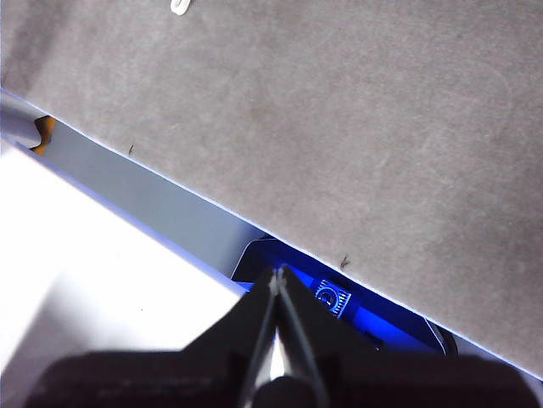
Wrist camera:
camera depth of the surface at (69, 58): 40 cm
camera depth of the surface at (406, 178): 25 cm
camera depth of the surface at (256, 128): 30 cm
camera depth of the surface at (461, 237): 23 cm
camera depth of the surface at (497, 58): 24 cm
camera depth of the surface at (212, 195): 31 cm
